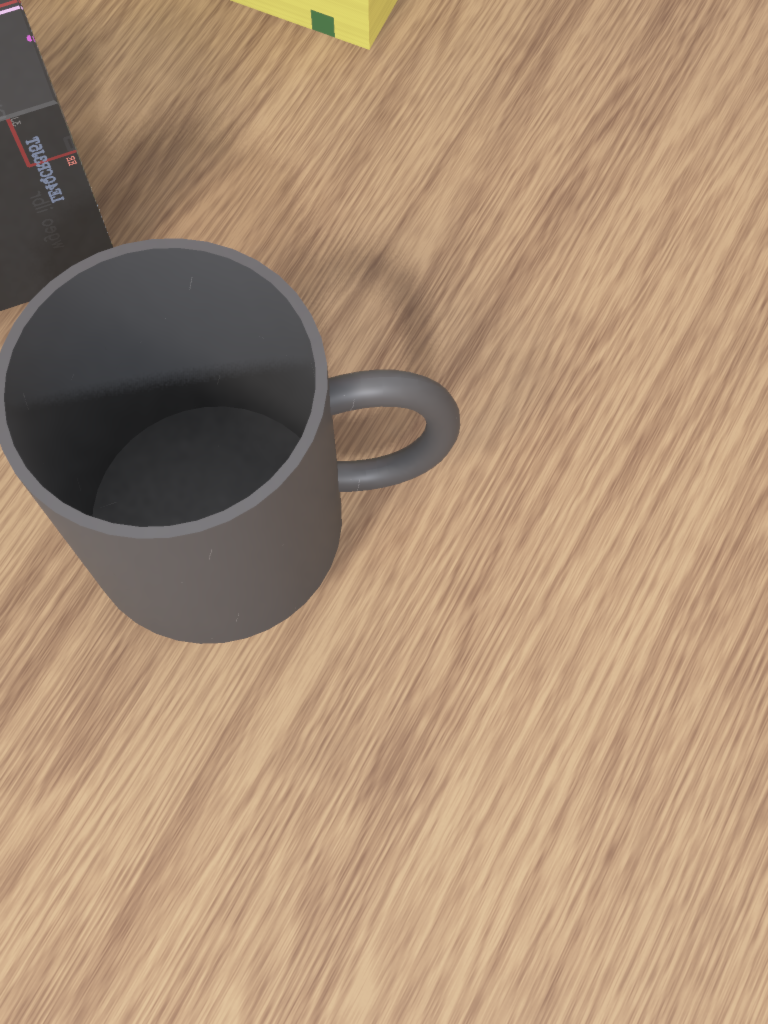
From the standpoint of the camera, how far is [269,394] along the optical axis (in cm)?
38.6

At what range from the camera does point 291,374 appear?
0.357 m

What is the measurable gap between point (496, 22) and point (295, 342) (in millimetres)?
212

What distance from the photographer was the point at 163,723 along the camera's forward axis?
1.219ft

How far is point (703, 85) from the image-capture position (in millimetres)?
458

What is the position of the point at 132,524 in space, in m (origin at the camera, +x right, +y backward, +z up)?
(-0.082, -0.391, -0.004)

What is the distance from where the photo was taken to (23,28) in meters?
0.355

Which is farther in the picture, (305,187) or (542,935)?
(305,187)

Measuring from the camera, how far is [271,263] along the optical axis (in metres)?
0.431

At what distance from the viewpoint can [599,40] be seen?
46.6 cm

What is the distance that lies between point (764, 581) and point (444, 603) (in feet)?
0.340

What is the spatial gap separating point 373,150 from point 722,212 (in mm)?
130

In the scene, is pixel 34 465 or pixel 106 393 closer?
pixel 34 465

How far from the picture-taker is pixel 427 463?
36.1cm

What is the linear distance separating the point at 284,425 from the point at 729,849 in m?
0.194

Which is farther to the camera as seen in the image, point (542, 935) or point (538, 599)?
point (538, 599)

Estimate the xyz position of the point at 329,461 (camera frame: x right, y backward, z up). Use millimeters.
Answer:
(-15, -329, 14)
